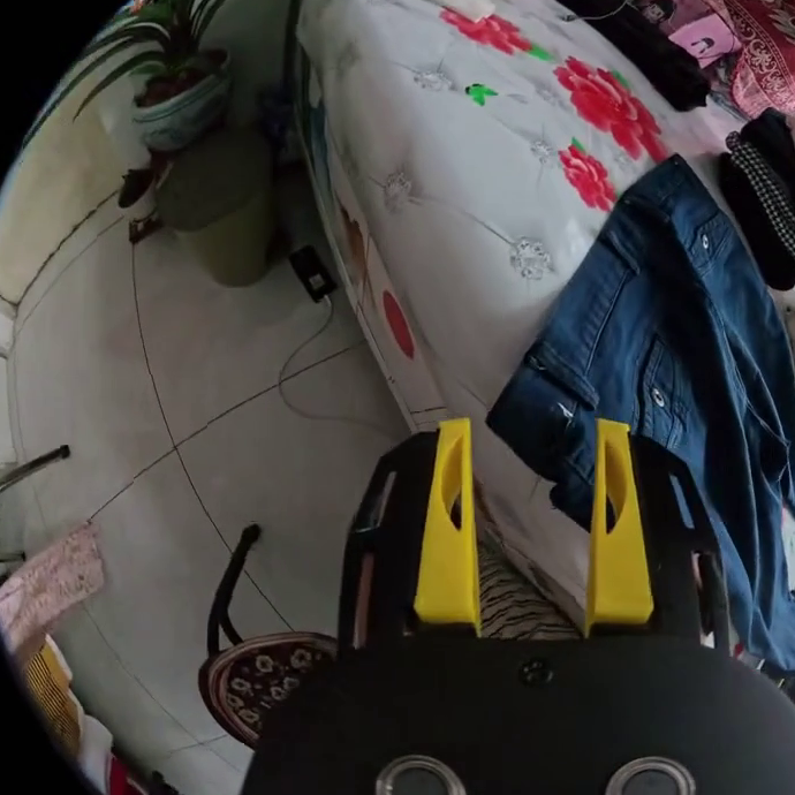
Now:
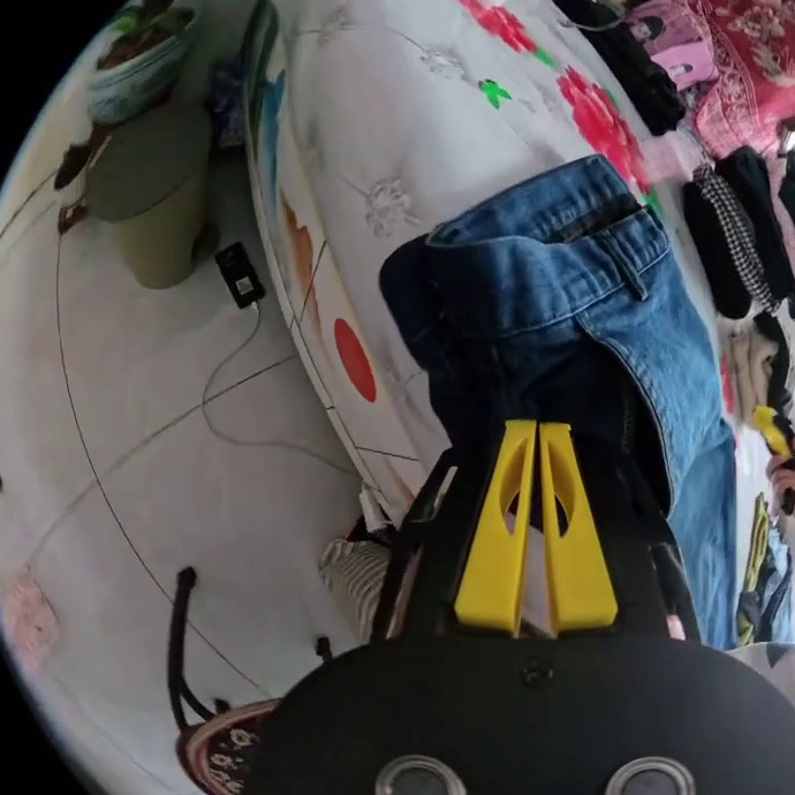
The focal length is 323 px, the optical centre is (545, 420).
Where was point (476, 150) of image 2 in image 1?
[463, 140]
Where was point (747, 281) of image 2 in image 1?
[790, 247]
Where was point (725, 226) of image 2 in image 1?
[759, 191]
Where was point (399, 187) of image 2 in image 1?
[403, 177]
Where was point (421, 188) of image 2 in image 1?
[420, 176]
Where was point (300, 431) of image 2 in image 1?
[368, 407]
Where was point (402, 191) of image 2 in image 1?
[406, 179]
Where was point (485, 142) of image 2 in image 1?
[472, 133]
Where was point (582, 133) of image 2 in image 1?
[581, 114]
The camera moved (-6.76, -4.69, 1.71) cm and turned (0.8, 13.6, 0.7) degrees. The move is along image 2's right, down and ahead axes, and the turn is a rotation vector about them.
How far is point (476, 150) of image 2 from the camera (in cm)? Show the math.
Match in image 1: (463, 140)
Lens distortion: too large to triangulate
Estimated depth ≈ 15.8 cm
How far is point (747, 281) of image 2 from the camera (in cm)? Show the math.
Match in image 1: (790, 247)
Lens distortion: too large to triangulate
Estimated depth ≈ 54.7 cm
